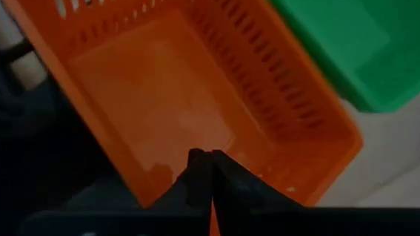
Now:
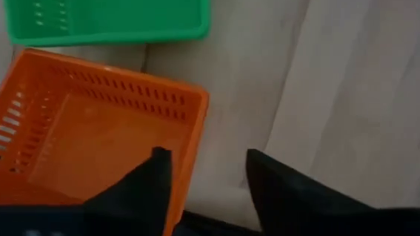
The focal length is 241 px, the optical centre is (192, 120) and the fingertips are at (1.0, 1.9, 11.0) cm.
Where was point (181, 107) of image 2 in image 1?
[302, 126]
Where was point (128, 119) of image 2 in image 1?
[218, 88]
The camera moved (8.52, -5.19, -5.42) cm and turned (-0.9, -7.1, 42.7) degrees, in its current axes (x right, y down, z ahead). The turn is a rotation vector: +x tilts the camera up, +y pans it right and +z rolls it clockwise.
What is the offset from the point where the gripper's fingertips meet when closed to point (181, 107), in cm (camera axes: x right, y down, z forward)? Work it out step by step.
Match in image 1: (302, 126)
Lens distortion: small
With the camera's turn undone = (302, 126) rotated by (0.9, 7.1, -42.7) degrees = (309, 31)
Shift in x = 309 − 181 = 128 px
Pixels from centre = 309 − 192 = 117 px
Depth = (focal length × move right − pixels from centre × move ahead) / shift = (241 × 8.52 − 117 × (-5.42)) / 128 = (2053.32 − (-634.14)) / 128 = 2687.46 / 128 = 21.0 cm
Right of the camera = (x − centre x) × depth / focal length = (181 − 192) × 21.0 / 241 = -1.0 cm
Down from the camera = (y − centre y) × depth / focal length = (107 − 120) × 21.0 / 241 = -1.1 cm
Offset = (right, down, depth) − fingertips = (-1.0, -1.1, 21.0) − (1.0, 1.9, 11.0) = (-2.0, -3.0, 10.0) cm
Between the fingers? no
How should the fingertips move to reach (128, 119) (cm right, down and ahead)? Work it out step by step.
Match in image 1: (218, 88)
Lens distortion: small
With the camera's turn undone = (218, 88) rotated by (0.9, 7.1, -42.7) degrees = (215, 64)
Shift in x = 215 − 128 = 87 px
Pixels from centre = 215 − 192 = 23 px
Depth = (focal length × move right − pixels from centre × move ahead) / shift = (241 × 8.52 − 23 × (-5.42)) / 87 = (2053.32 − (-124.66)) / 87 = 2177.98 / 87 = 25.0 cm
Right of the camera = (x − centre x) × depth / focal length = (128 − 192) × 25.0 / 241 = -6.6 cm
Down from the camera = (y − centre y) × depth / focal length = (119 − 120) × 25.0 / 241 = -0.1 cm
Offset = (right, down, depth) − fingertips = (-6.6, -0.1, 25.0) − (1.0, 1.9, 11.0) = (-7.6, -2.0, 14.0) cm
Between the fingers? no
